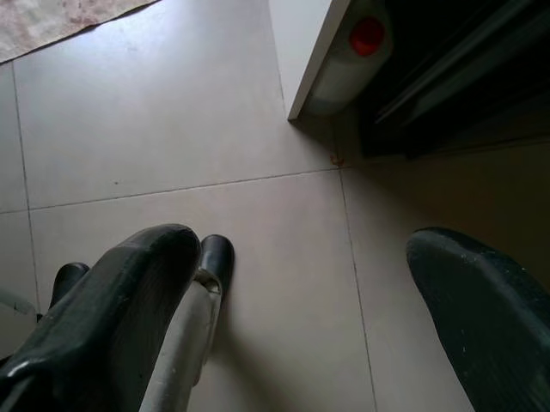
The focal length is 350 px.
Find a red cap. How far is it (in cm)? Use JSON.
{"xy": [357, 51], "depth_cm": 43.5}
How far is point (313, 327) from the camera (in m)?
0.65
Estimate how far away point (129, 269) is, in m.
0.07
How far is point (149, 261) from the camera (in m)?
0.07
